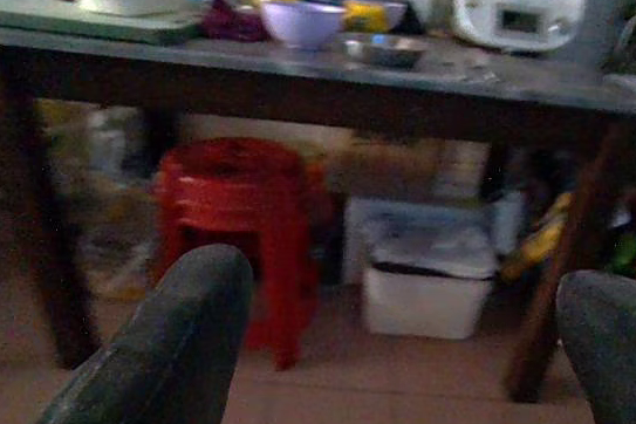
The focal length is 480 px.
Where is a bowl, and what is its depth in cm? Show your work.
Location: (303, 26)
Endpoints: (264, 21), (339, 30)
Size in the image = sqrt((339 - 264)^2 + (30 - 21)^2) = 76 px
Real size: about 12.6 cm
Depth = focal length * real size / size in the image = 480 * 12.6 / 76 = 79.6 cm
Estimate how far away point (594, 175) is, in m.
0.82
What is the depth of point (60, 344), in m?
1.04
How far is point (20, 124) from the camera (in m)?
0.79
